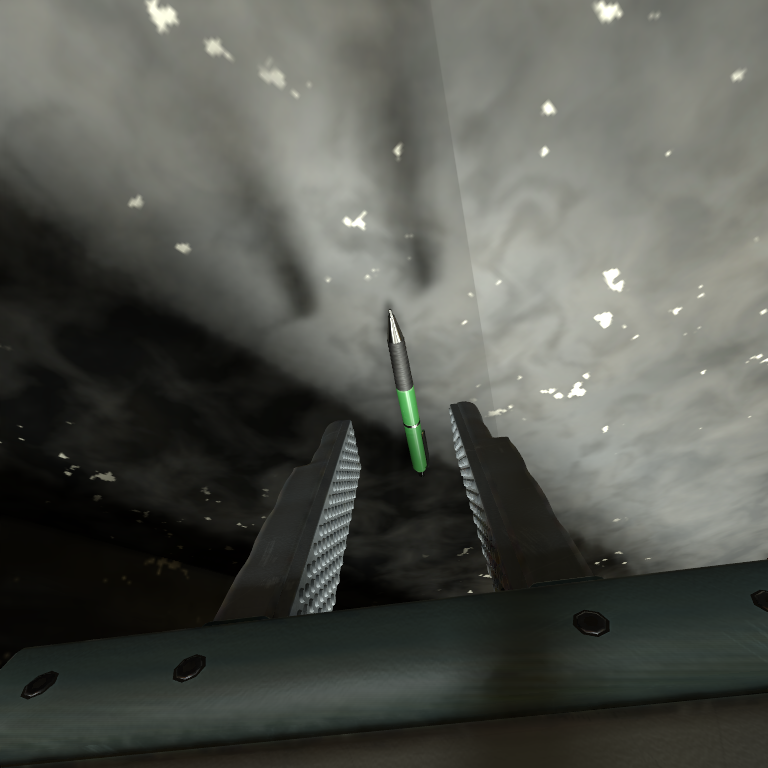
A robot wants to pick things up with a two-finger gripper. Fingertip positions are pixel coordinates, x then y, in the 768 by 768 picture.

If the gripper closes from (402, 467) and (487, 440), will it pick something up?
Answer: No

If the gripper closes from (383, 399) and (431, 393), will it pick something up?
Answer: Yes

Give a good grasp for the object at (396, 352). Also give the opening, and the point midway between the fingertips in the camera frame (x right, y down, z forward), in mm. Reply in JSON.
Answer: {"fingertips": [[379, 401], [435, 392]], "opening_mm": 32, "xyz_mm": [14, 8, 267]}

